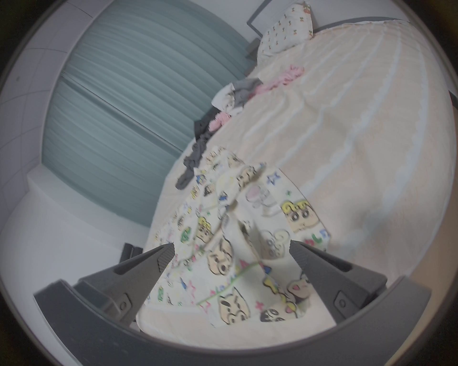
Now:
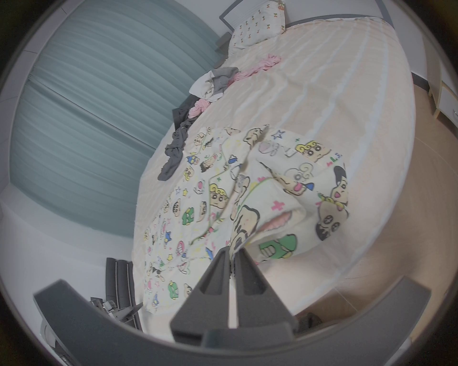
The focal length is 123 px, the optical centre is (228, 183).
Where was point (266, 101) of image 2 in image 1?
[275, 127]
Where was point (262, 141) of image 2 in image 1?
[255, 182]
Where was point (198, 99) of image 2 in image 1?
[219, 111]
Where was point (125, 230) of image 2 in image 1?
[147, 221]
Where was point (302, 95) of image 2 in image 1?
[315, 125]
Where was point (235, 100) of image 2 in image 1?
[249, 120]
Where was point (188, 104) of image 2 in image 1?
[210, 116]
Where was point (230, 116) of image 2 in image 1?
[240, 138]
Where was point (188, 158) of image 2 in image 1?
[197, 177]
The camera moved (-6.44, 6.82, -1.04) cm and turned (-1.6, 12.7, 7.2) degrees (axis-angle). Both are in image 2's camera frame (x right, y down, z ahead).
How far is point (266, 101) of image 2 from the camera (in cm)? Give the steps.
Match in image 1: (275, 127)
Lens distortion: too large to triangulate
Depth ≈ 26.9 cm
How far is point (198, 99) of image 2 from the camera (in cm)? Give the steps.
Match in image 1: (219, 111)
Lens distortion: too large to triangulate
Depth ≈ 57.3 cm
